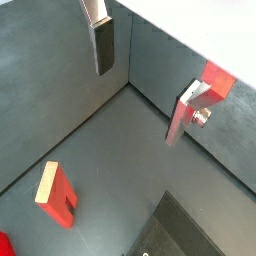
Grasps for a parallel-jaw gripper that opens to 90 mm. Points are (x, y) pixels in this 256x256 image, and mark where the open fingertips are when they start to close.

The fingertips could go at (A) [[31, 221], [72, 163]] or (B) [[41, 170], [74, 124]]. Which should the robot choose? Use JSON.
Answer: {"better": "A", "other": "misses"}

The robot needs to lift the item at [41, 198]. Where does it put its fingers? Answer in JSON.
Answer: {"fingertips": [[42, 220], [64, 167]]}

